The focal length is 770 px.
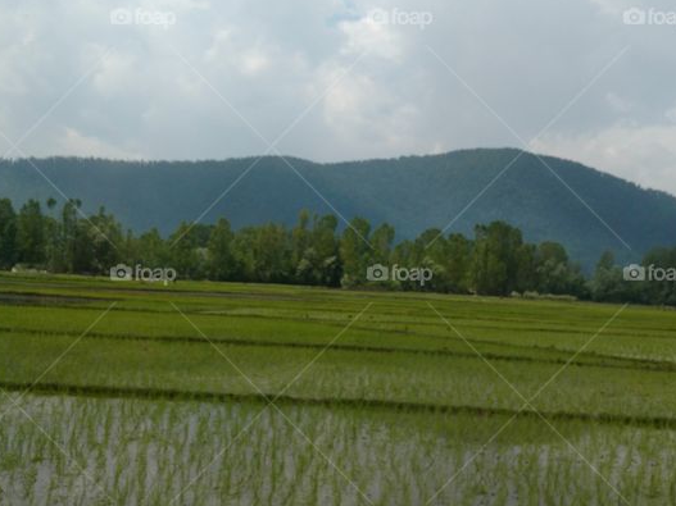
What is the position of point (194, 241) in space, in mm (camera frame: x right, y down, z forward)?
(-12775, -1036, 69871)

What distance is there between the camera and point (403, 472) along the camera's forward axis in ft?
29.2

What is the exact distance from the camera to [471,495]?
8.10 meters

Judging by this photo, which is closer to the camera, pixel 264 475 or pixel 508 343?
pixel 264 475

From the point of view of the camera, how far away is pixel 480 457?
31.6 feet

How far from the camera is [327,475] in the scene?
28.3 ft

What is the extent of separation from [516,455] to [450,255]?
58271 millimetres

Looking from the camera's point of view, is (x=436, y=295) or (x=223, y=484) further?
(x=436, y=295)

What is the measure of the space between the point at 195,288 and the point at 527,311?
20.3 metres

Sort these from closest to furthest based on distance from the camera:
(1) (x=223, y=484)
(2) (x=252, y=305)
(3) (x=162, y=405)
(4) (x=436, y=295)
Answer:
1. (1) (x=223, y=484)
2. (3) (x=162, y=405)
3. (2) (x=252, y=305)
4. (4) (x=436, y=295)

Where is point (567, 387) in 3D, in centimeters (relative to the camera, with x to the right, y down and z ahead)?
(453, 266, 1513)

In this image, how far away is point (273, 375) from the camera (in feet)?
49.0

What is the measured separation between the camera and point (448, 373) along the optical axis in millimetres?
16291

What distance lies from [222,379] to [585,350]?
12.2 m

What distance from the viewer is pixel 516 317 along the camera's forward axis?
36.0m

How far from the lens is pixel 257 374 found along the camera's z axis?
15064mm

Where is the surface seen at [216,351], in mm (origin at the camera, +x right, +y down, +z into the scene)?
(-2762, 2250, 17859)

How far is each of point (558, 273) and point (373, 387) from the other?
61852 mm

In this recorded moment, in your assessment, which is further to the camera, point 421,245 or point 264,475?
point 421,245

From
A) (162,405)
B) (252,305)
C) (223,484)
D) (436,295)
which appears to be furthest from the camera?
(436,295)

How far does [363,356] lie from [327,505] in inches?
419

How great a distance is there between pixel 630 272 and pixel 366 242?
2206 cm

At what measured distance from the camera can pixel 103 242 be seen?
61090 mm
